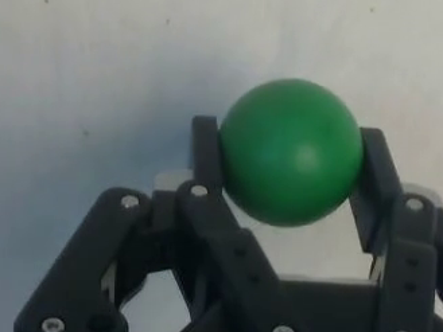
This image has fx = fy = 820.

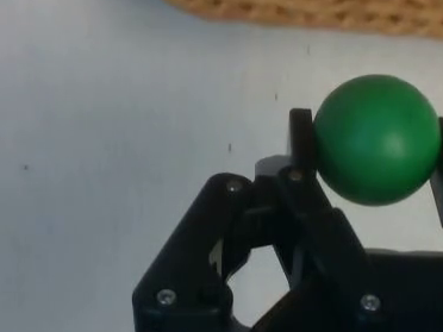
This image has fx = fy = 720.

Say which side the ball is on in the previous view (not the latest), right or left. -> Right
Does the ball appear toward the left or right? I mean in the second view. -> Right
